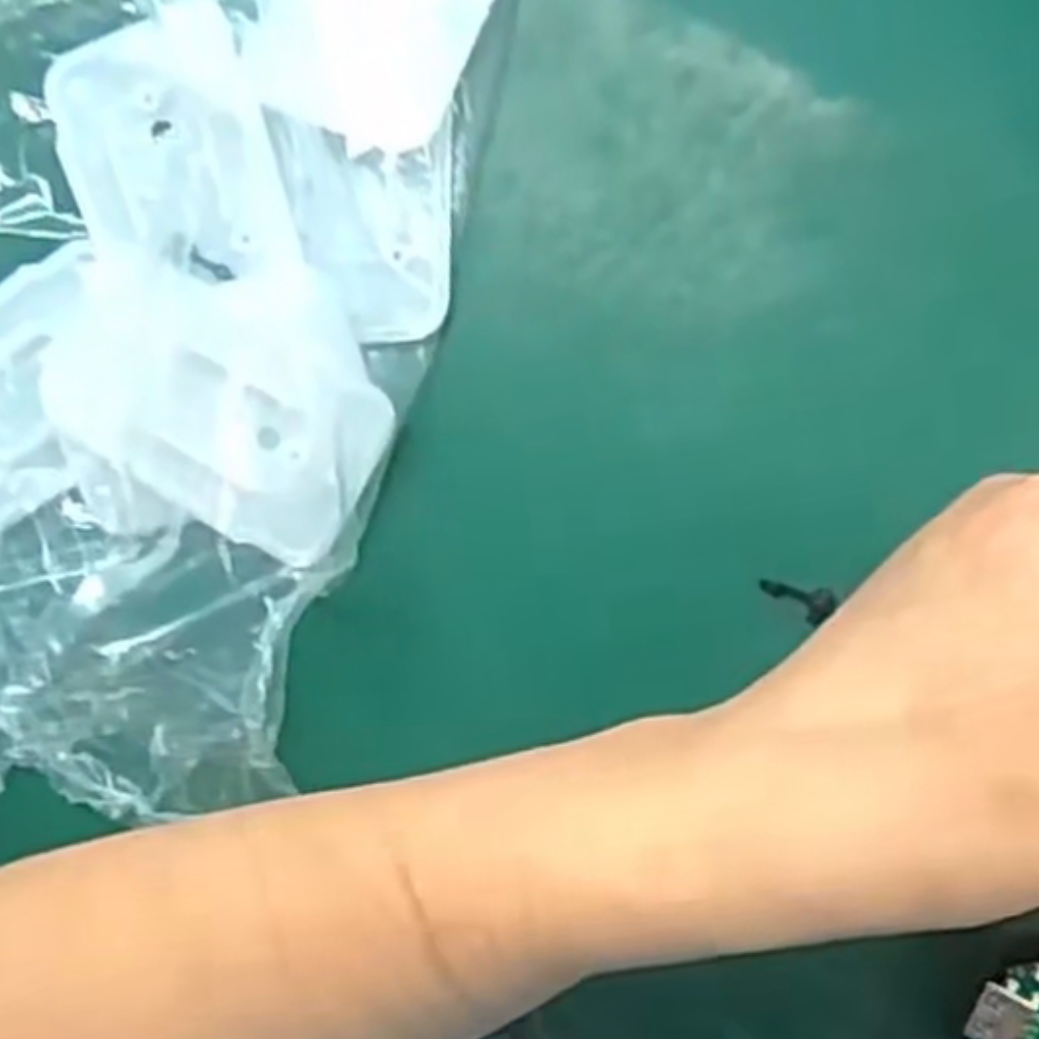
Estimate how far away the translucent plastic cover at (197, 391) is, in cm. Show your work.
Endpoints: (73, 308), (380, 465)
True span ≈ 7.4 cm
Apparent span = √((380 - 73)² + (465 - 308)²) = 345 px
Focal length ≈ 1320 px
Depth = focal length · true span / apparent span = 1320 · 7.4 / 345 = 28.3 cm
